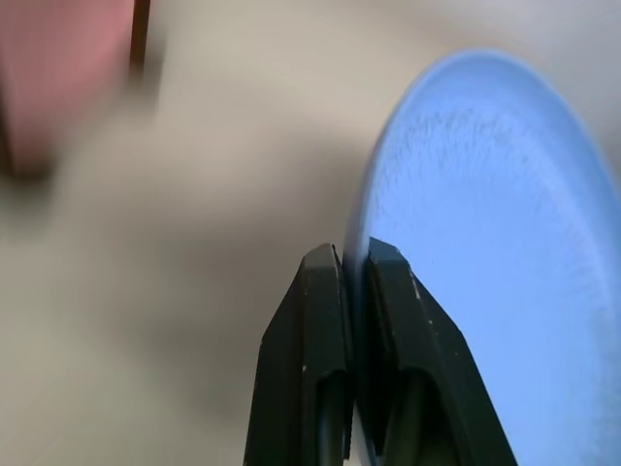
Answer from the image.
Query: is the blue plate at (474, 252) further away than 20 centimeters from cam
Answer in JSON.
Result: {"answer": false}
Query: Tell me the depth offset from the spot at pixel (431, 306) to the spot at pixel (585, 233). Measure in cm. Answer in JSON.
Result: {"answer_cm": 12.7}
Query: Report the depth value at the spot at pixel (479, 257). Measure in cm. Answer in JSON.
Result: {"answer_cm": 14.7}
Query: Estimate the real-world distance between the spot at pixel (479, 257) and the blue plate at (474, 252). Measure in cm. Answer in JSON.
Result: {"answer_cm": 0.3}
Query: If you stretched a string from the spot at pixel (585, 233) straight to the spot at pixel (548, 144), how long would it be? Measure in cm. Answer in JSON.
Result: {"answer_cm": 5.3}
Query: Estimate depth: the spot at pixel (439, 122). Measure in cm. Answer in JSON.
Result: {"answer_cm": 14.1}
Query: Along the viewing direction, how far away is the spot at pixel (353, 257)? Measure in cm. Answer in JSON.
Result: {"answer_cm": 8.1}
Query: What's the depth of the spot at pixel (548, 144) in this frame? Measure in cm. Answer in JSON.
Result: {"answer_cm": 18.5}
